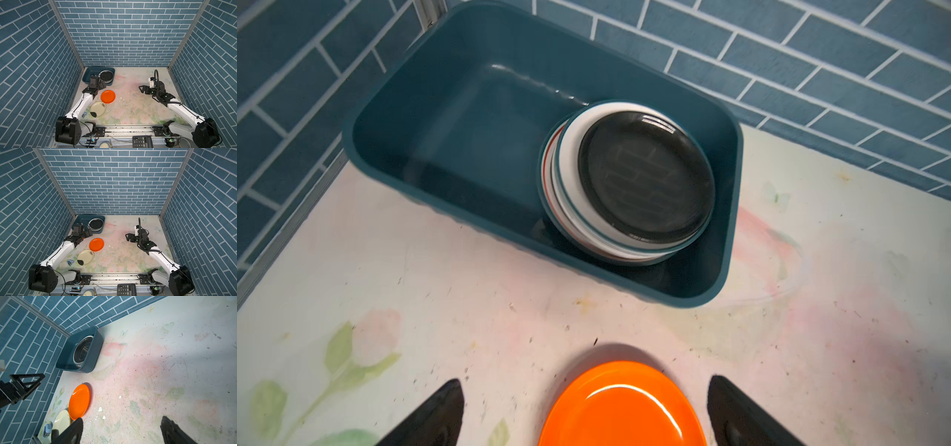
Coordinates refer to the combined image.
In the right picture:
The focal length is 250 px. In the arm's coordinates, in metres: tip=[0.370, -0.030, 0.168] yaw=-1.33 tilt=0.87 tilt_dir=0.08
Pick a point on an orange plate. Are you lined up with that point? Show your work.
Orange plate: pixel (619, 409)
Going straight down, the gripper lands at: (550, 368)
Offset right in the picture ≈ 0.063 m
Offset up in the picture ≈ -0.032 m
Picture right, in the arm's axes = (cos(yaw), sin(yaw)) = (cos(-1.33), sin(-1.33)) = (0.238, -0.971)
Picture up, in the arm's axes = (-sin(yaw), cos(yaw)) = (0.971, 0.238)
Move = offset right * picture right + offset up * picture up = 0.063 * (0.238, -0.971) + (-0.032) * (0.971, 0.238) = (-0.016, -0.069) m
Goal = tip + move = (0.370, -0.030) + (-0.016, -0.069) = (0.354, -0.099) m
Distance to move = sqrt((-0.016)^2 + (-0.069)^2) = 0.071 m
Lined up (within 0.02 m)? 0.071 >= 0.02, so no
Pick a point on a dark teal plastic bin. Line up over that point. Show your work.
Dark teal plastic bin: pixel (468, 135)
Going straight down, the gripper lands at: (550, 368)
Offset right in the picture ≈ -0.111 m
Offset up in the picture ≈ 0.244 m
Picture right, in the arm's axes = (cos(yaw), sin(yaw)) = (cos(-1.33), sin(-1.33)) = (0.238, -0.971)
Picture up, in the arm's axes = (-sin(yaw), cos(yaw)) = (0.971, 0.238)
Move = offset right * picture right + offset up * picture up = -0.111 * (0.238, -0.971) + 0.244 * (0.971, 0.238) = (0.211, 0.166) m
Goal = tip + move = (0.370, -0.030) + (0.211, 0.166) = (0.581, 0.136) m
Distance to move = sqrt(0.211^2 + 0.166^2) = 0.268 m
Lined up before the move (within 0.02 m)? 0.268 >= 0.02, so no
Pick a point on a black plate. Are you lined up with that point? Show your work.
Black plate: pixel (646, 177)
Going straight down, the gripper lands at: (550, 368)
Offset right in the picture ≈ 0.092 m
Offset up in the picture ≈ 0.176 m
Picture right, in the arm's axes = (cos(yaw), sin(yaw)) = (cos(-1.33), sin(-1.33)) = (0.238, -0.971)
Picture up, in the arm's axes = (-sin(yaw), cos(yaw)) = (0.971, 0.238)
Move = offset right * picture right + offset up * picture up = 0.092 * (0.238, -0.971) + 0.176 * (0.971, 0.238) = (0.193, -0.047) m
Goal = tip + move = (0.370, -0.030) + (0.193, -0.047) = (0.563, -0.077) m
Distance to move = sqrt(0.193^2 + (-0.047)^2) = 0.199 m
Lined up (within 0.02 m)? 0.199 >= 0.02, so no
